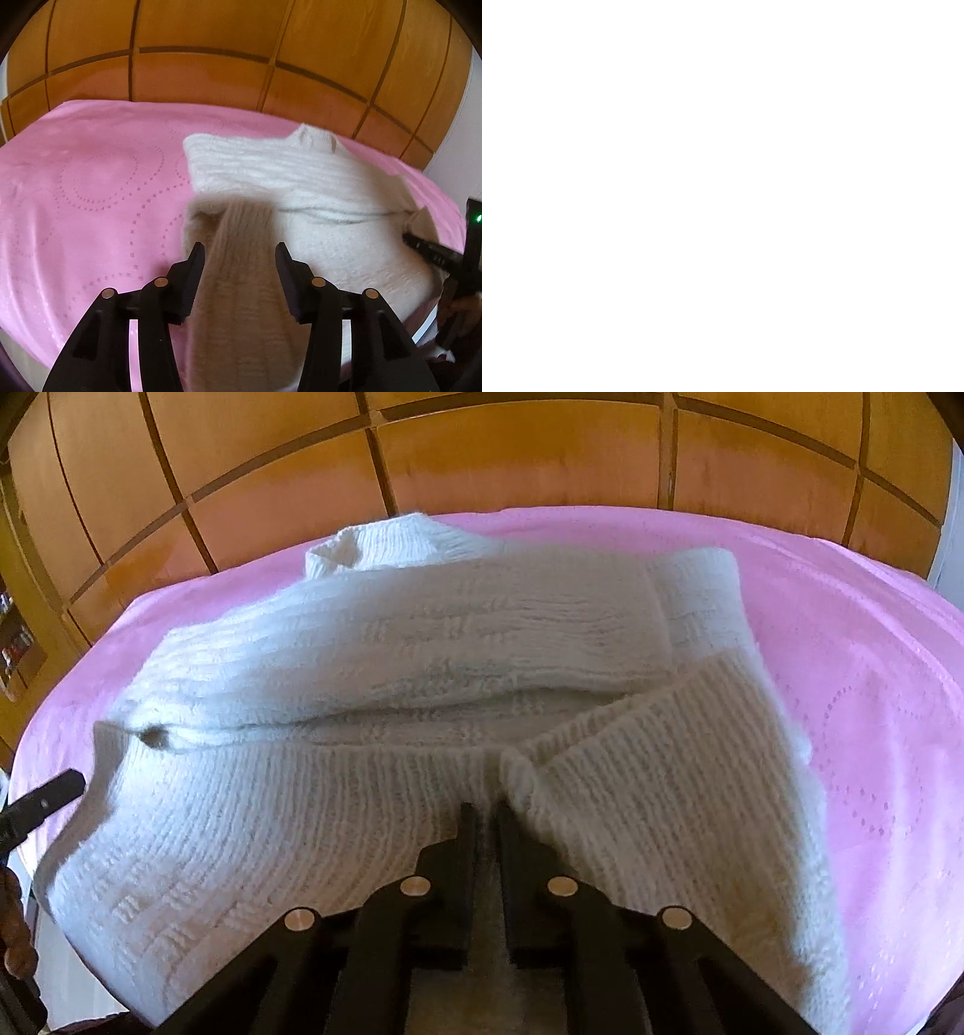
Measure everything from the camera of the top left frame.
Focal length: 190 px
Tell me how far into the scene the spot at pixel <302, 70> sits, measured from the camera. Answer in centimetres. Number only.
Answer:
42.4
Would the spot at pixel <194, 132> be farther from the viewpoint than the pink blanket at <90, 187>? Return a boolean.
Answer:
true
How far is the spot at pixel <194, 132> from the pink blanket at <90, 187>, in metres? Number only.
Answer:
0.202
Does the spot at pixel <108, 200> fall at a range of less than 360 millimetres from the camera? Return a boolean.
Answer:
true
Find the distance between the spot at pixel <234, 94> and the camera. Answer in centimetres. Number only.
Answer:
47.2
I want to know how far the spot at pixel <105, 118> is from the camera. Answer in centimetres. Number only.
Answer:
30.8
